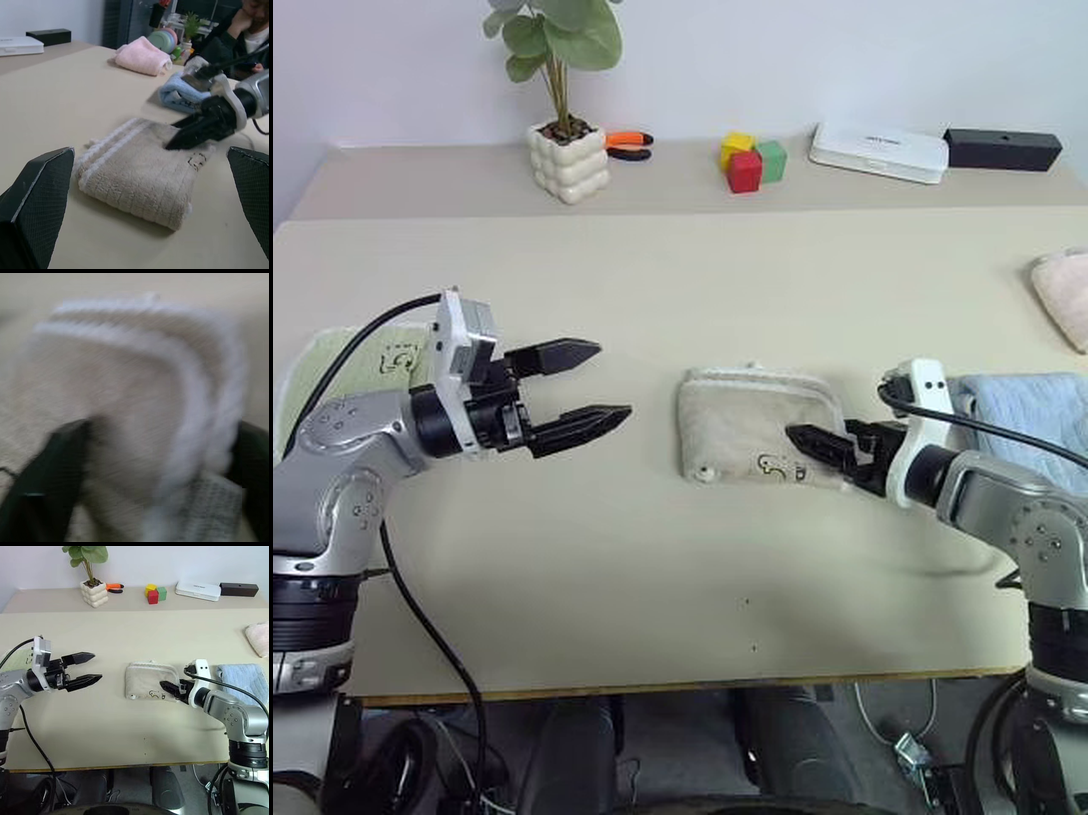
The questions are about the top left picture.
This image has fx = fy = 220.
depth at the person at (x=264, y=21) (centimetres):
93
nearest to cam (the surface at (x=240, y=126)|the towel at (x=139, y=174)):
towel at (x=139, y=174)
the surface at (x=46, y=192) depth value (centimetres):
7
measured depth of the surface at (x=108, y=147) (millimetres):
260
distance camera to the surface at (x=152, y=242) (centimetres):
19
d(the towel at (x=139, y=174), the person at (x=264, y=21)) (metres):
1.04
